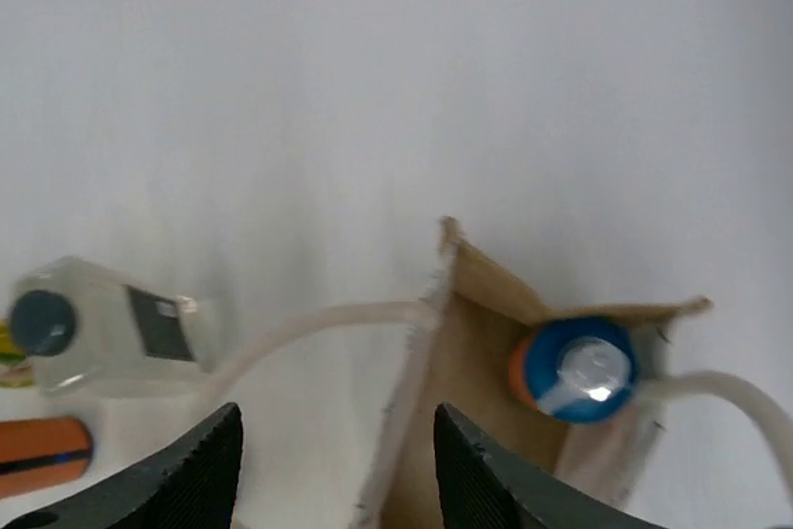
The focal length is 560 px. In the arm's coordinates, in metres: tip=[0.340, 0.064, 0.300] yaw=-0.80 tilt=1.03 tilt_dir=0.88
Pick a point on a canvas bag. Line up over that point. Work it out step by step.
Canvas bag: at (404, 506)
Going straight down, the gripper lands at: (393, 414)
Offset right in the image ≈ -0.002 m
Offset up in the image ≈ -0.068 m
Image right, in the arm's axes = (cos(yaw), sin(yaw)) = (cos(-0.80), sin(-0.80)) = (0.697, -0.717)
Image up, in the arm's axes = (-sin(yaw), cos(yaw)) = (0.717, 0.697)
Move = offset right × image right + offset up × image up = -0.002 × (0.697, -0.717) + (-0.068) × (0.717, 0.697) = (-0.050, -0.046) m
Goal = tip + move = (0.340, 0.064) + (-0.050, -0.046) = (0.290, 0.018) m
Length of the move = √((-0.050)² + (-0.046)²) = 0.068 m
Lined up already (within 0.02 m)? 0.068 ≥ 0.02, so no
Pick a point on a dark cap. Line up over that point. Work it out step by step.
Dark cap: at (41, 316)
Going straight down, the gripper lands at: (393, 414)
Offset right in the image ≈ -0.180 m
Offset up in the image ≈ 0.050 m
Image right, in the arm's axes = (cos(yaw), sin(yaw)) = (cos(-0.80), sin(-0.80)) = (0.697, -0.717)
Image up, in the arm's axes = (-sin(yaw), cos(yaw)) = (0.717, 0.697)
Move = offset right × image right + offset up × image up = -0.180 × (0.697, -0.717) + 0.050 × (0.717, 0.697) = (-0.090, 0.164) m
Goal = tip + move = (0.340, 0.064) + (-0.090, 0.164) = (0.250, 0.228) m
Length of the move = √((-0.090)² + 0.164²) = 0.187 m
Lined up already (within 0.02 m)? 0.187 ≥ 0.02, so no
